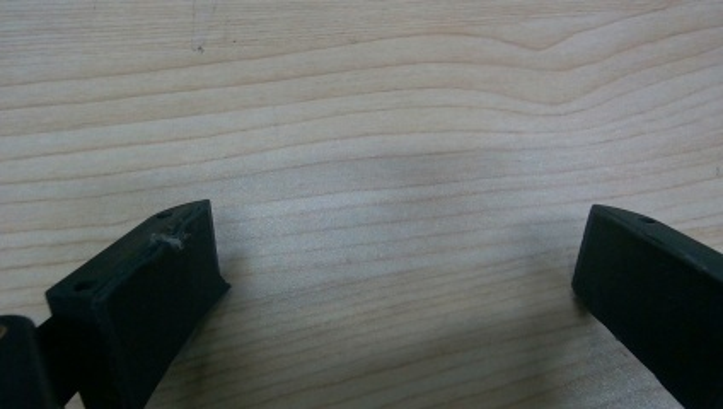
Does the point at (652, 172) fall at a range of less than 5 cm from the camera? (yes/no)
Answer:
no
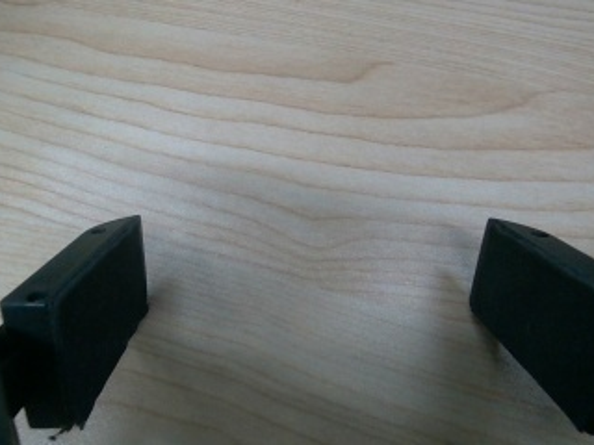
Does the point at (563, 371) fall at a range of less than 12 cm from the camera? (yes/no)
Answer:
yes
